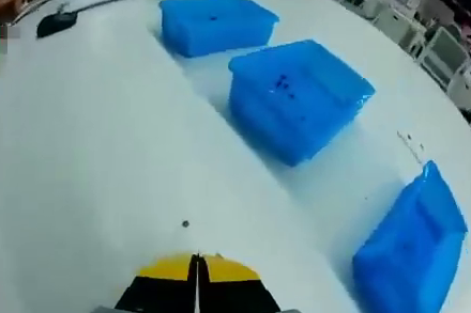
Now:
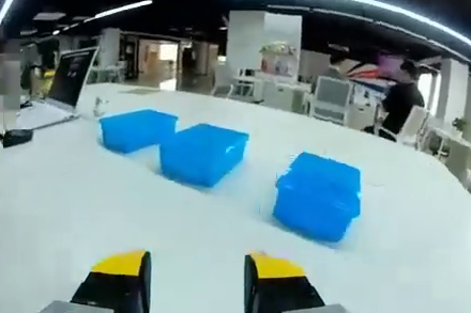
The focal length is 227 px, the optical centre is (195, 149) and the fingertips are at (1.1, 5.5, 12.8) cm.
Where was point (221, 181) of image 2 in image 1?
[311, 159]
